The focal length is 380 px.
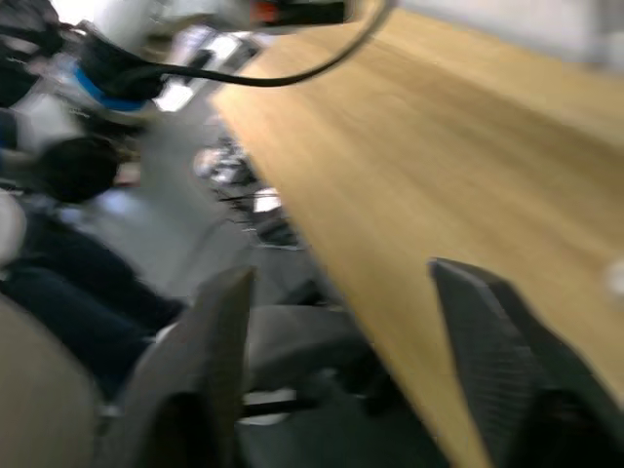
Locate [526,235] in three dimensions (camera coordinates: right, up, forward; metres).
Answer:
(0.152, -0.002, 0.269)

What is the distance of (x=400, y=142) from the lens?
1.249 feet

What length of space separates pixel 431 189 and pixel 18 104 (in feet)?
1.10

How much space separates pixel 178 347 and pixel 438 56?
448mm

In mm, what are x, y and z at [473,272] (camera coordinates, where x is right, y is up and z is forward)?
(36, -9, 85)

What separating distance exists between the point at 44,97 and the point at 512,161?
364 mm

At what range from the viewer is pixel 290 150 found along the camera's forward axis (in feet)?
1.54

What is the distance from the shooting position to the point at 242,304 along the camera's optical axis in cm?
8.5

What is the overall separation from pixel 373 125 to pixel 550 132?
0.563 feet

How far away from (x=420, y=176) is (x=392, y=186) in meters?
0.03

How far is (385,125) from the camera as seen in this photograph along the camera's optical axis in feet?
1.33

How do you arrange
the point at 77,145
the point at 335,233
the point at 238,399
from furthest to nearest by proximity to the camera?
the point at 335,233, the point at 77,145, the point at 238,399

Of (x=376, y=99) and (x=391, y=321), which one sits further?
(x=376, y=99)

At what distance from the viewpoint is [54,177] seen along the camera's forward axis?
0.28m

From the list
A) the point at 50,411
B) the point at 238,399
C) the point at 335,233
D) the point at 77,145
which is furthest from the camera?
the point at 335,233

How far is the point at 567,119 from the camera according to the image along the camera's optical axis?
0.985 feet

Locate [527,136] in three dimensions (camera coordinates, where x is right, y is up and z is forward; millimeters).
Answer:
(177, 79, 310)

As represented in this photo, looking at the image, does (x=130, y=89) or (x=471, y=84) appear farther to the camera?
(x=471, y=84)

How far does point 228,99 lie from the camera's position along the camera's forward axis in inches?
24.60

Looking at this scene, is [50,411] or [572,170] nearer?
[50,411]

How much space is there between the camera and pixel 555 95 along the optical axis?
1.043 ft

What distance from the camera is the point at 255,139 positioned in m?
0.52

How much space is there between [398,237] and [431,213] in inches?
1.35
